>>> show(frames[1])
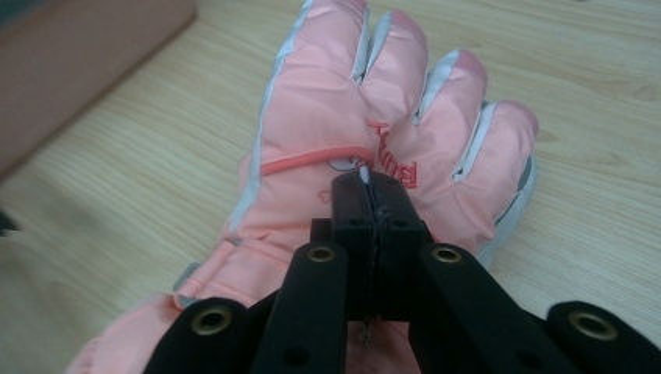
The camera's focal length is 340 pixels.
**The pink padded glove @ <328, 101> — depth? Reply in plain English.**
Looks like 11.9 cm.

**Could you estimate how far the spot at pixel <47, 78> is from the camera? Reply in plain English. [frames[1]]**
22.9 cm, roughly.

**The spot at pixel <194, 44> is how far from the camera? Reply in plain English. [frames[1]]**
Its depth is about 28.9 cm.

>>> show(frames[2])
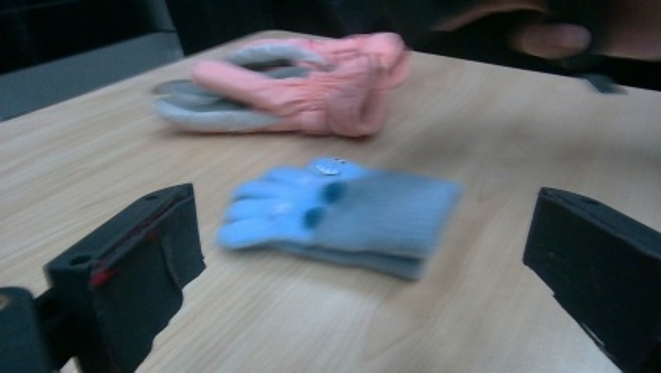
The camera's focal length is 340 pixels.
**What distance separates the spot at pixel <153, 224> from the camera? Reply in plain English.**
The camera is 7.2 cm from the spot at pixel <153, 224>.

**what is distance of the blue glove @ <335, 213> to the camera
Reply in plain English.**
Its depth is about 19.4 cm.

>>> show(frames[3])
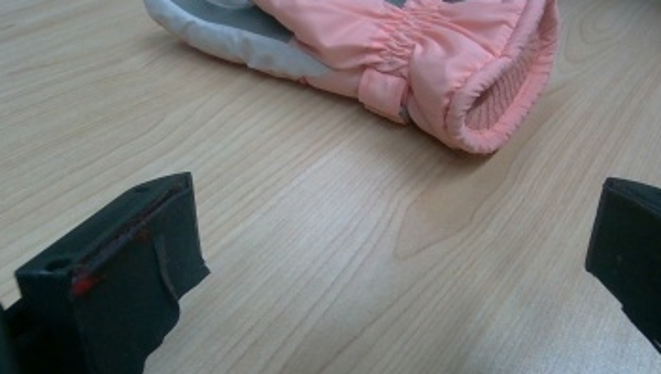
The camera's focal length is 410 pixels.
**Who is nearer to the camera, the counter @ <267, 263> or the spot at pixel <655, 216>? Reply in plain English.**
The spot at pixel <655, 216>, by the look of it.

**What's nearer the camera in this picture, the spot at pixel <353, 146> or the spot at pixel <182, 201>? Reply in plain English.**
the spot at pixel <182, 201>

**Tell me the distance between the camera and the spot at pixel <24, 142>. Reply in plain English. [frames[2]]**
Its depth is about 33.7 cm.

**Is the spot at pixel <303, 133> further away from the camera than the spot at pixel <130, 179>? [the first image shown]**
nope

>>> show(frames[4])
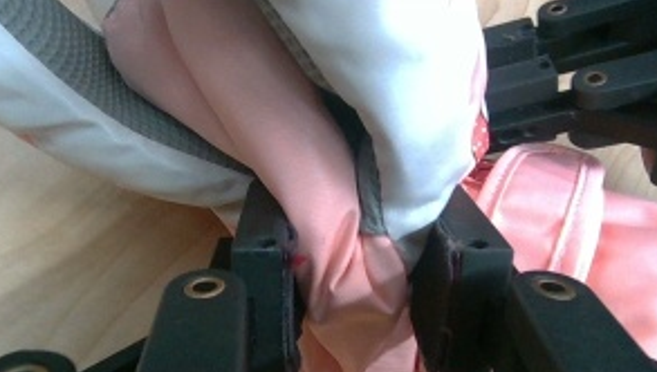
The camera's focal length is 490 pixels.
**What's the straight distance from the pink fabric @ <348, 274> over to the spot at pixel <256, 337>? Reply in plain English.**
~1.9 cm

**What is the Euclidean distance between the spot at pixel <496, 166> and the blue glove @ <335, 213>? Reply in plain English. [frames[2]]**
Best guess: 13.2 cm.

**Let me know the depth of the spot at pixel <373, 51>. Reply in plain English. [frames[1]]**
I'd estimate 14.2 cm.

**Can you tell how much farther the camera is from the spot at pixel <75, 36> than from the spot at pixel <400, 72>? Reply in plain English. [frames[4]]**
Depth difference is 2.3 cm.

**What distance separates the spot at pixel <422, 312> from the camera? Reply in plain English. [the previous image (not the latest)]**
Roughly 13.1 cm from the viewpoint.

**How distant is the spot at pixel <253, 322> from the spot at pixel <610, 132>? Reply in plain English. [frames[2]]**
30.2 cm

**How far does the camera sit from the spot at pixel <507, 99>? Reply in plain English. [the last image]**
That's 13.0 cm.

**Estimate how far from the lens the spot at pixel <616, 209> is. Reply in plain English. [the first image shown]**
I'd estimate 17.6 cm.

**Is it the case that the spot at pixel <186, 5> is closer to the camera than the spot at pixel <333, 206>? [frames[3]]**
nope

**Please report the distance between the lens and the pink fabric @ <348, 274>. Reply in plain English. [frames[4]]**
Approximately 8.6 cm.

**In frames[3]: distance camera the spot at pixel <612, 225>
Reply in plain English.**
The spot at pixel <612, 225> sits about 8.1 cm away.

